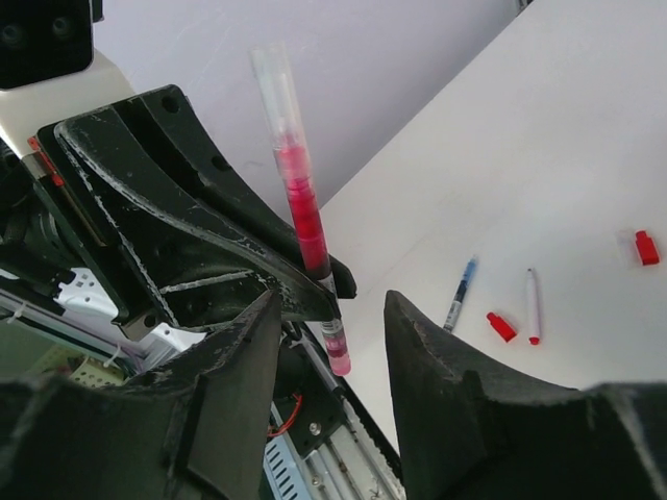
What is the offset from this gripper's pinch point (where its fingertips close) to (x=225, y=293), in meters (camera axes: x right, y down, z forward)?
(-0.046, 0.002, 0.027)

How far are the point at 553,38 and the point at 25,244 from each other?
746 mm

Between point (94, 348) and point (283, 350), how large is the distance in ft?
1.313

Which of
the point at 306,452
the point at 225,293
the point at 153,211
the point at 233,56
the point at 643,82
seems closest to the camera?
the point at 153,211

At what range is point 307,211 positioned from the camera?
0.139 m

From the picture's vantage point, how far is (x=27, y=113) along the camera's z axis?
0.158 metres

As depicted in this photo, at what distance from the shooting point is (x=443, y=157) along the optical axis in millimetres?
624

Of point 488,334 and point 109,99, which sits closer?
point 109,99

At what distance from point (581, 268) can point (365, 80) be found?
0.492m

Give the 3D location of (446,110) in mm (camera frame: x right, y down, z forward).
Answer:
(186, -236, 687)

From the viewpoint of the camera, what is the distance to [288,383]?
489mm

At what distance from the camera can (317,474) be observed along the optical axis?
17.32 inches

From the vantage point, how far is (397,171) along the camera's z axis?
665mm

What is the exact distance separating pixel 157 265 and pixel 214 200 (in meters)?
0.037

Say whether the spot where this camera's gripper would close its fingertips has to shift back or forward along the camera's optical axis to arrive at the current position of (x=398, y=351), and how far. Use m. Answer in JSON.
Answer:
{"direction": "back", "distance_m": 0.044}

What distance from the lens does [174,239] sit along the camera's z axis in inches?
6.84

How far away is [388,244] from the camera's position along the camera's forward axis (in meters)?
0.582

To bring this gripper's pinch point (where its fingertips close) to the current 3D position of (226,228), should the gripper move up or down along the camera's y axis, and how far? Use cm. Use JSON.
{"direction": "up", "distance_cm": 2.5}

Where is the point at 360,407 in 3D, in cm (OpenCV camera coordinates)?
(2.6, 17.9, 46.1)

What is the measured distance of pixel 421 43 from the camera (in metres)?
0.742

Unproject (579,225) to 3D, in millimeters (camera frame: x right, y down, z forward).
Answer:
(264, -27, 439)

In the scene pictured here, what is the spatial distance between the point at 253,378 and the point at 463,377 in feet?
0.144

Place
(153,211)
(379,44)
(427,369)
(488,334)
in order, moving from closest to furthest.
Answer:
(427,369), (153,211), (488,334), (379,44)

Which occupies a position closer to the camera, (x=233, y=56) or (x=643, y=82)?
(x=643, y=82)

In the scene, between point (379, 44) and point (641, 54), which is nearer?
point (641, 54)

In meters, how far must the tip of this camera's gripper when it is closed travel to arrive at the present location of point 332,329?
0.023

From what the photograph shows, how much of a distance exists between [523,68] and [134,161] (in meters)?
0.663
